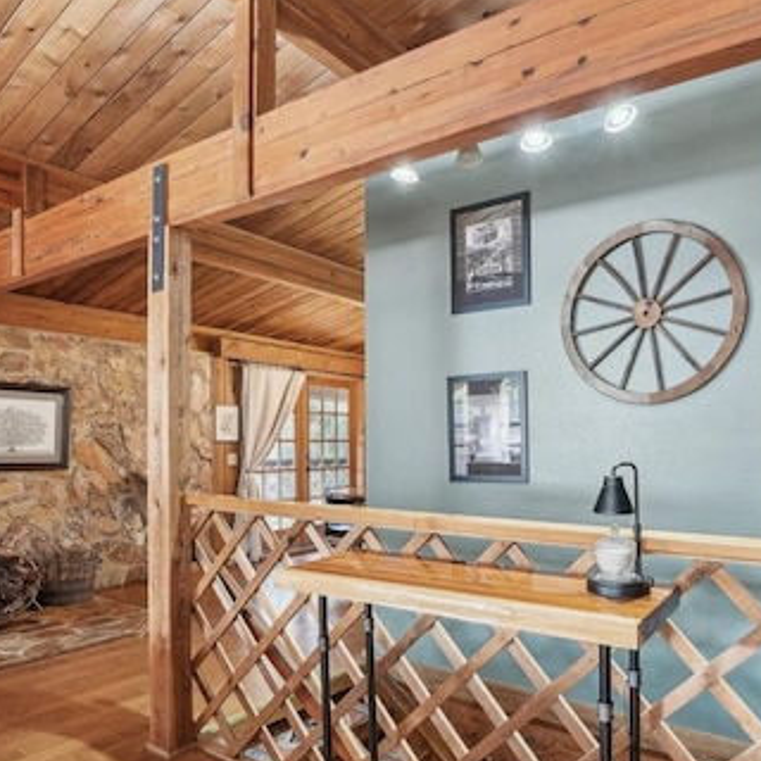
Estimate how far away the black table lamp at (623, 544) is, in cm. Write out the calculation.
Edge pixels: (614, 464), (629, 600)
Real size: about 30.0 cm
Size in the image = sqrt((629 - 614)^2 + (600 - 464)^2) = 137 px
Focal length: about 620 px
Depth = focal length * real size / size in the image = 620 * 30.0 / 137 = 135.8 cm
